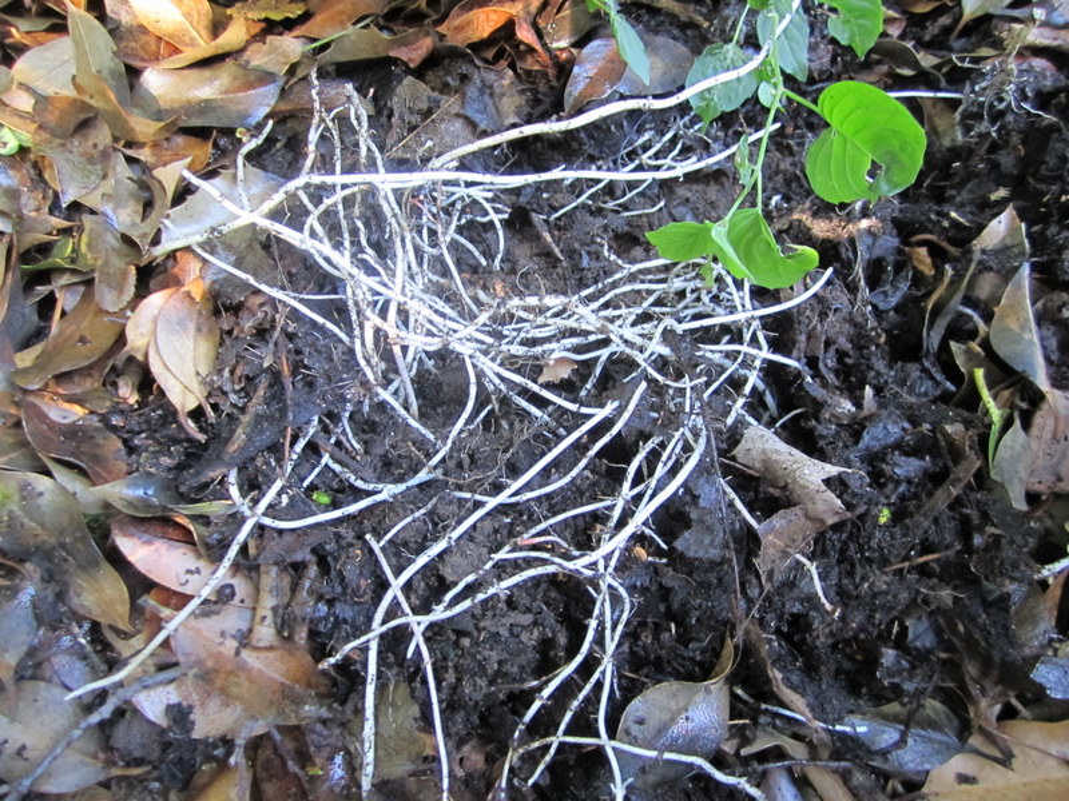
Q1. Depth estimate for the green leaf seen at (863, 144), please.
A1. About 0.468 m from the camera.

Q2. How far is the brown leaf fragment seen at (253, 672) from me, looking through this camera?
A2. Looks like 0.480 m.

Q3. Any idea how wide the green leaf seen at (863, 144) is?
A3. Approximately 0.061 m.

